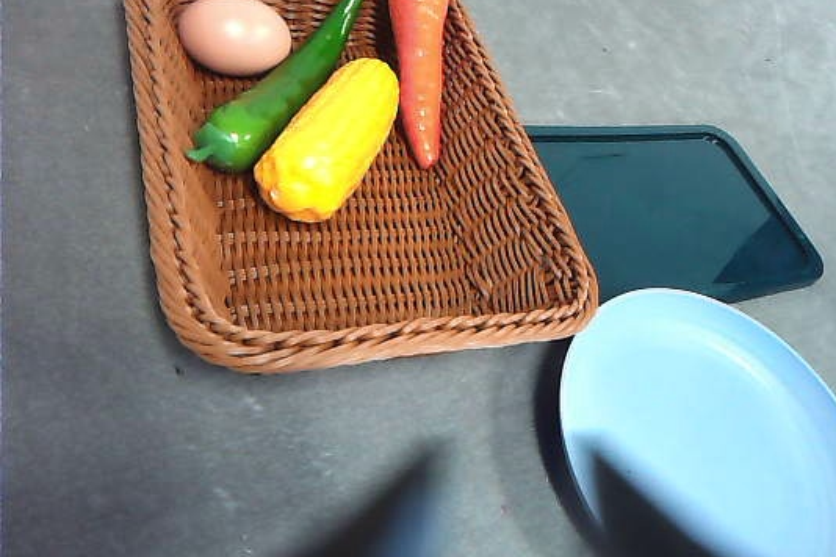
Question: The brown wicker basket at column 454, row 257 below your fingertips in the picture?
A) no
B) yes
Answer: A) no

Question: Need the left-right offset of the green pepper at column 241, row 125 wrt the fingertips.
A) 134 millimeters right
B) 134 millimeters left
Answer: B) 134 millimeters left

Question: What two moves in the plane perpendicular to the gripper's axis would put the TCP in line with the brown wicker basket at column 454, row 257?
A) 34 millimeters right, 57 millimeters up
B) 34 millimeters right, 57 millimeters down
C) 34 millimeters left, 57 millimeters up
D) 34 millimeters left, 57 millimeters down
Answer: D) 34 millimeters left, 57 millimeters down

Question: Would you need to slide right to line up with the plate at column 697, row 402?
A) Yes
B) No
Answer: A) Yes

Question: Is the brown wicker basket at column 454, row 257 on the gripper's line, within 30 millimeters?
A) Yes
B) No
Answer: B) No

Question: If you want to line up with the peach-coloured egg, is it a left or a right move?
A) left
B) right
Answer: A) left

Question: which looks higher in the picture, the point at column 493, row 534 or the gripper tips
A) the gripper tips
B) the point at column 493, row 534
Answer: A) the gripper tips

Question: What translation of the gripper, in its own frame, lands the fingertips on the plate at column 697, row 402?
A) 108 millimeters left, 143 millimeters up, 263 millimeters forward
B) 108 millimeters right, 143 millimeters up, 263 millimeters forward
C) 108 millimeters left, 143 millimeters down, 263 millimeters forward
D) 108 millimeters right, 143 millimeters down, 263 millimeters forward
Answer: D) 108 millimeters right, 143 millimeters down, 263 millimeters forward

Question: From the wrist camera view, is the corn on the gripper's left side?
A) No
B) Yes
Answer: B) Yes

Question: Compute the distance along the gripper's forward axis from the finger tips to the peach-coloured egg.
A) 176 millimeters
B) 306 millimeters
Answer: B) 306 millimeters

